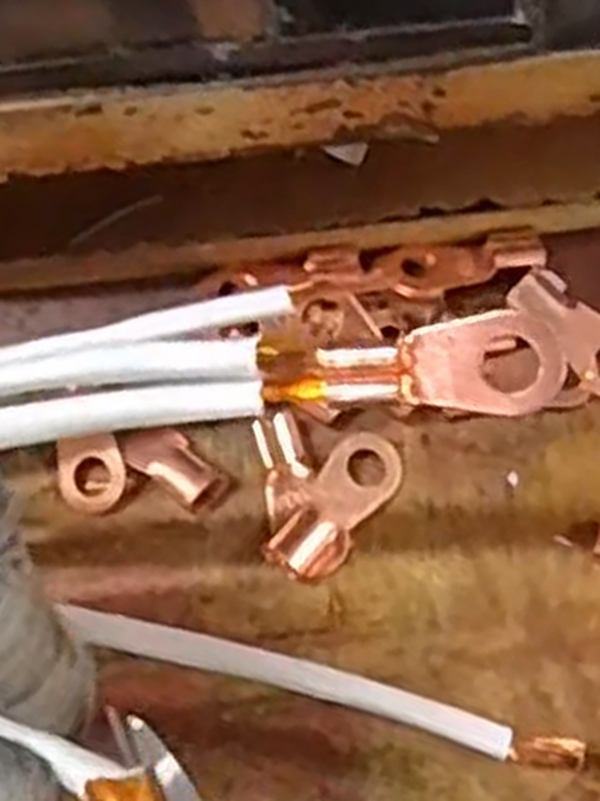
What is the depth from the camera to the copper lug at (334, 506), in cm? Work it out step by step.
Edges: (382, 436), (282, 568)
True size parallel to the image plane: about 4.2 cm
Apparent size = sqrt((382 - 282)^2 + (568 - 436)^2) = 166 px
Focal length: about 1280 px
Depth = focal length * true size / apparent size = 1280 * 4.2 / 166 = 32.4 cm
